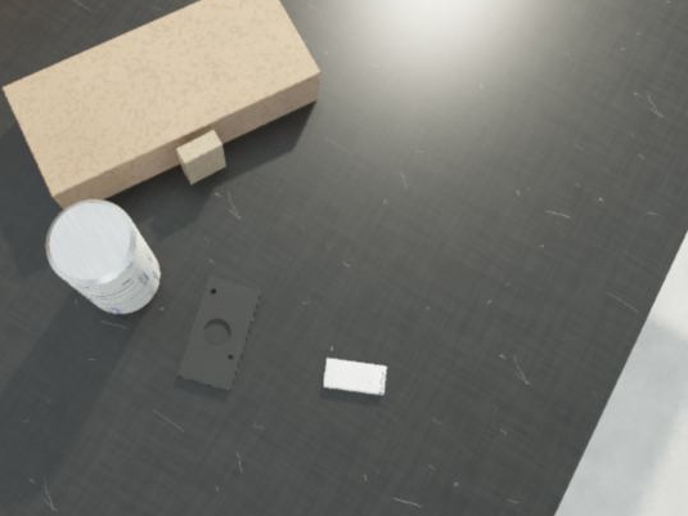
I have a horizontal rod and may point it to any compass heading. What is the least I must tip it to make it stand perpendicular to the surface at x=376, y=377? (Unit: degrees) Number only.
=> 90
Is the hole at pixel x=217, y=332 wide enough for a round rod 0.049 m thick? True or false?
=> false
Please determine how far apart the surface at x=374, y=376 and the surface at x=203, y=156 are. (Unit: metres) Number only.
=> 0.238
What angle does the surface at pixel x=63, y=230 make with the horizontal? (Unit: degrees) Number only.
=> 0
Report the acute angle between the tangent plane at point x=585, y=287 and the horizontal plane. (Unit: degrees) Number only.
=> 0
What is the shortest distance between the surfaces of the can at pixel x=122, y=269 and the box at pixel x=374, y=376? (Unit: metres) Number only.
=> 0.160
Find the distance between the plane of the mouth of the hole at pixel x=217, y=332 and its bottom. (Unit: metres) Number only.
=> 0.004
